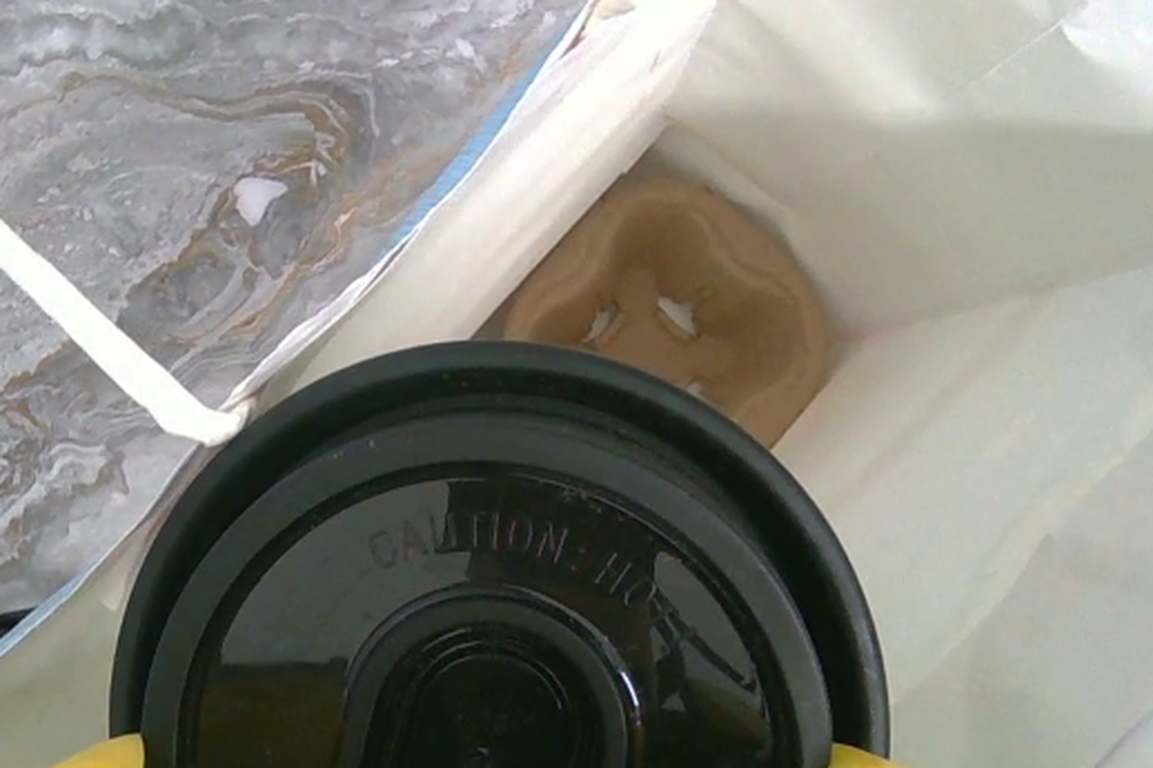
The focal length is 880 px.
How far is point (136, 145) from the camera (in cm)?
36.2
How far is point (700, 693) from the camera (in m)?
0.084
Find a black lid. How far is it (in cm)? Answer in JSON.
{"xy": [488, 619], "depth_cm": 8.5}
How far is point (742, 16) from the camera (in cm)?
23.2
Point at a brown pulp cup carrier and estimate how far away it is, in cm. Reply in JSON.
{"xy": [671, 286], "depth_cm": 35.1}
